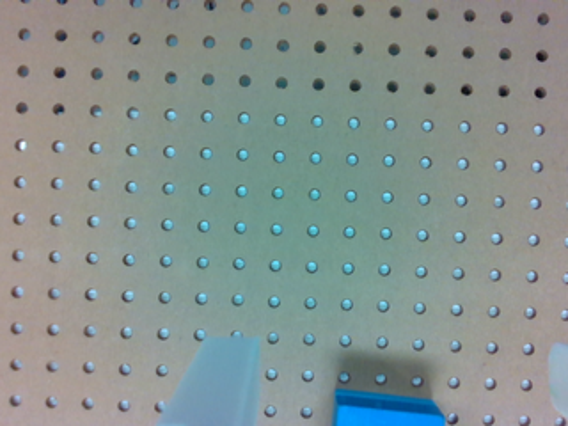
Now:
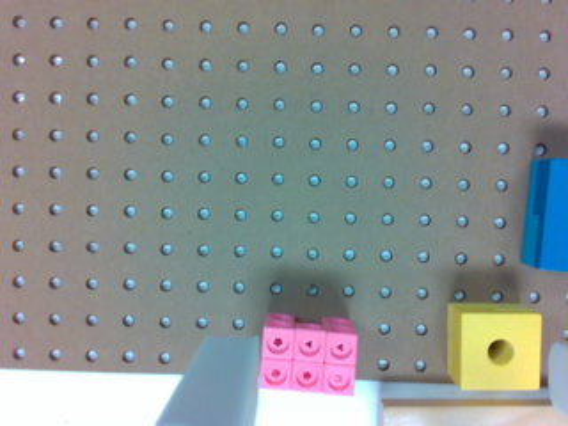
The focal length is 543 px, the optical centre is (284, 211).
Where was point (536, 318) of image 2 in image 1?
out of view
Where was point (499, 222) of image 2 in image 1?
out of view
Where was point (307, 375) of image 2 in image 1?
out of view
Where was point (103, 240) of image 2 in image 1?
out of view
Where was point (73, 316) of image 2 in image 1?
out of view
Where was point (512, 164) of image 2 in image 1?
[316, 391]
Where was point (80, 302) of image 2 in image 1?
out of view
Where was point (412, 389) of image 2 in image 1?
out of view
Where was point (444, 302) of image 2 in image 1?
out of view
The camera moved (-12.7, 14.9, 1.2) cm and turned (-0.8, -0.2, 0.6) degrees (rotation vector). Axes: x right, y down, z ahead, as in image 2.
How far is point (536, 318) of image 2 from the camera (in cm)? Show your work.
Match in image 1: out of view, so can't triangulate
Depth by eye: about 33.9 cm
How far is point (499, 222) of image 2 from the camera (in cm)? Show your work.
Match in image 1: out of view, so can't triangulate
Depth by eye: about 37.0 cm
